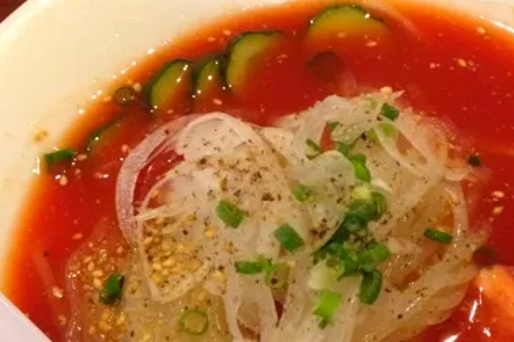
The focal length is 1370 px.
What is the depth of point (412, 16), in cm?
38.4
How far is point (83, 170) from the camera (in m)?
0.363
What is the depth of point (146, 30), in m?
0.377
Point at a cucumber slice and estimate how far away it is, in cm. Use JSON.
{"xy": [344, 23], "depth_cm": 38.1}
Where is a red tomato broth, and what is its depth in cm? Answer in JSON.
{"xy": [511, 206], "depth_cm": 35.6}
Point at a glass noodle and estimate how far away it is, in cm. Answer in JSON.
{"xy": [278, 268], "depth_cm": 32.6}
